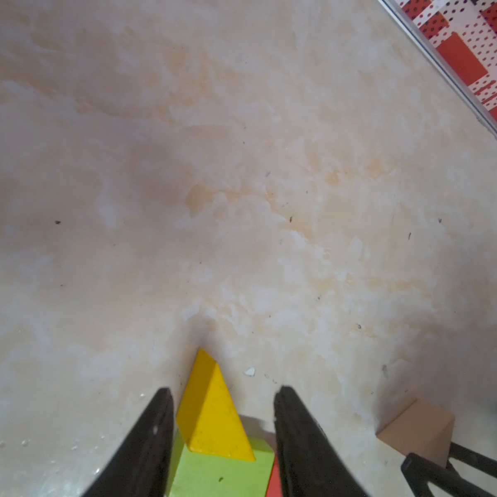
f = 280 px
Does the yellow triangular block seen at column 211, row 417 lie closer than 100mm to the tips of the claw? yes
